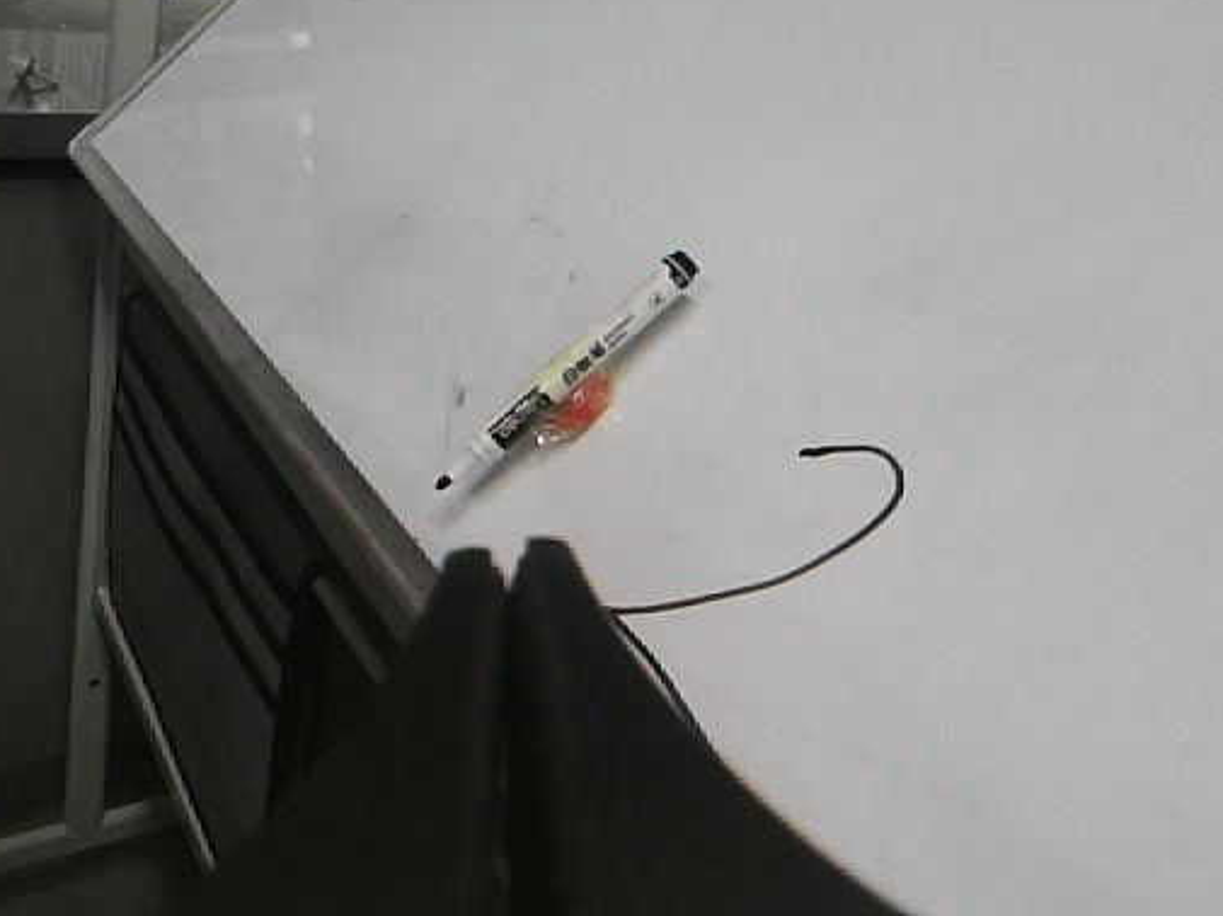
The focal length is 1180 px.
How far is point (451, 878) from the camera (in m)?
0.063
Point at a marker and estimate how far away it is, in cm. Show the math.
Position in the image: (664, 287)
Edge pixels: (436, 487), (691, 260)
Size in pixels = √((691 - 436)² + (487 - 260)²) = 341 px
Physical size ≈ 13.8 cm
Distance = focal length × physical size / size in pixels = 1180 × 13.8 / 341 = 47.8 cm
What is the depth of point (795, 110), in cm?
51.7
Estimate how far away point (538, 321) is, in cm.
53.3
